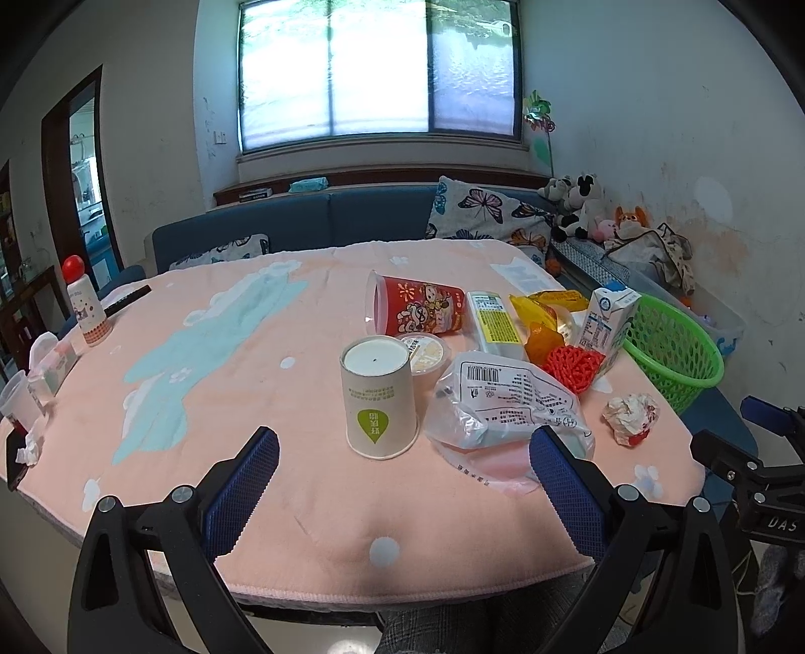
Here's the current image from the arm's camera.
Is the paper cup seen at column 376, row 369 narrow enough relative to a 8 cm gripper opening? Write 1 for yes and 0 for no.
=> 1
Horizontal centring check: should the basket seen at column 666, row 332 move left or right, with the camera held still?
=> Left
Which way across the photo must the paper cup seen at column 376, row 369 be dragged so that it reaches the basket seen at column 666, row 332? Answer right or left.
=> Right
With respect to the basket seen at column 666, row 332, is the red cup seen at column 401, row 305 on the right or the left as seen in the photo?
=> Left
The paper cup seen at column 376, row 369 stays put while the red cup seen at column 401, row 305 is moved to it. Is that move closer to the camera or farther from the camera?
=> Closer
